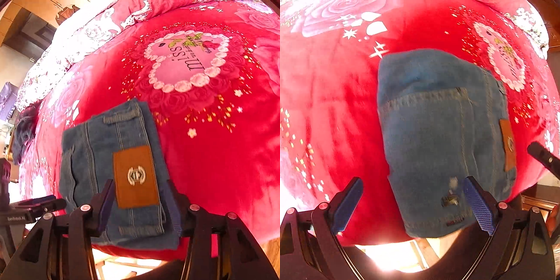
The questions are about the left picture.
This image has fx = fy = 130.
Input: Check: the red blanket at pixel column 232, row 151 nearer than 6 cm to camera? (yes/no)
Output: no
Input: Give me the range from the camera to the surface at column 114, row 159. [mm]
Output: Depth: 182 mm.
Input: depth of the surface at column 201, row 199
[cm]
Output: The camera is 13.6 cm from the surface at column 201, row 199.
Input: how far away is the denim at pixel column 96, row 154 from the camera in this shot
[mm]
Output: 194 mm, roughly.
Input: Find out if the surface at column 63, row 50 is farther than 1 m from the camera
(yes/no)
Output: no
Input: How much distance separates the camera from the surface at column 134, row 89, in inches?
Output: Its depth is about 10.1 in.
